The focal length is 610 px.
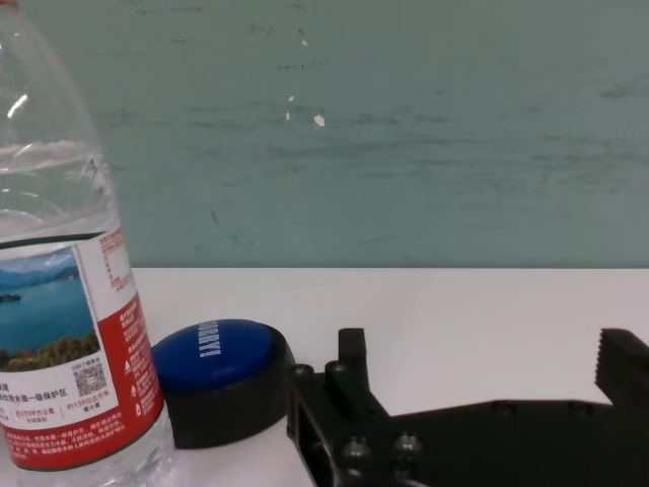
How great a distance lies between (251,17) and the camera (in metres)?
0.47

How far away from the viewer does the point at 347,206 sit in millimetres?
501

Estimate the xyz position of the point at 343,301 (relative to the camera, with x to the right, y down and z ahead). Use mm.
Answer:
(7, 37, 452)

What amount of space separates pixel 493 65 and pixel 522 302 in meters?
0.17

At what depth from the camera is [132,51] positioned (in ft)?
1.66

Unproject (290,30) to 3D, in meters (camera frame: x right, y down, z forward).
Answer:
(-0.033, -0.167, 0.465)

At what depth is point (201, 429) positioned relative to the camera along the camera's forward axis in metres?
0.29

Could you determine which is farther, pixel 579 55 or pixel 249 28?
pixel 249 28

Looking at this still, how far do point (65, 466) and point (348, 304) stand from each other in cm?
24.5

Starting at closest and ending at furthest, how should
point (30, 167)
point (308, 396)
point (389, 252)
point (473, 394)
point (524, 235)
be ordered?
1. point (308, 396)
2. point (30, 167)
3. point (473, 394)
4. point (524, 235)
5. point (389, 252)

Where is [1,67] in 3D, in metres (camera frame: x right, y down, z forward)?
(-0.111, -0.062, 0.207)

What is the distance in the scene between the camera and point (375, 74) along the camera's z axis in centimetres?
45.9

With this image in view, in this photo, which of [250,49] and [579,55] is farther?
[250,49]

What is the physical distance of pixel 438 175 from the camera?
1.550 feet

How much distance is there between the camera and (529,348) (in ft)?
1.19

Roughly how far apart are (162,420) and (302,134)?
285mm

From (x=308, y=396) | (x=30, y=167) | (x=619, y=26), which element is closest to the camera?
(x=308, y=396)

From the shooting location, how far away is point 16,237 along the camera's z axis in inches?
8.10

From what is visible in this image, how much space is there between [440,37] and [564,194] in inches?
5.71

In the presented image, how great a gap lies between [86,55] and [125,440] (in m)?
0.39

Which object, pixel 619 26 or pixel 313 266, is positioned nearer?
pixel 619 26

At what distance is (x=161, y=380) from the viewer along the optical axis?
30.0cm

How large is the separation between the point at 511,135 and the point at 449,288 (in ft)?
0.39
